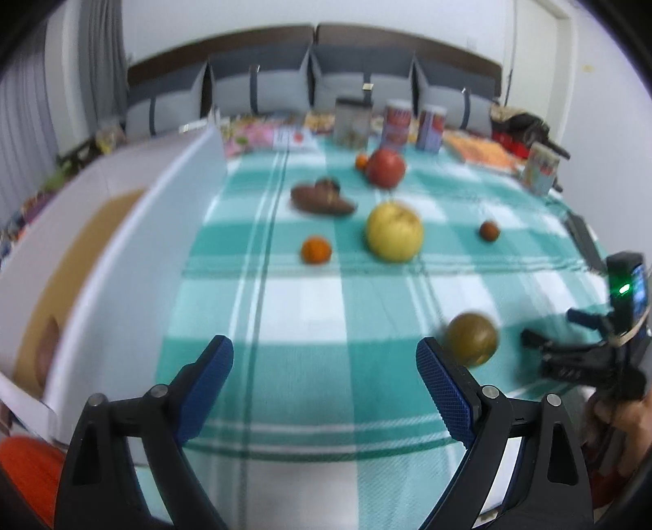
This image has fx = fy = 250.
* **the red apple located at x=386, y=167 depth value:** 0.355 meters.
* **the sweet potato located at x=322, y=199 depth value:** 0.311 meters.
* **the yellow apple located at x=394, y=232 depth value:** 0.244 meters.
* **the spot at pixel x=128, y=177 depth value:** 0.370 meters.
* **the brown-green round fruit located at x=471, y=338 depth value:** 0.164 meters.
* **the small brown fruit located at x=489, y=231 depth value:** 0.294 meters.
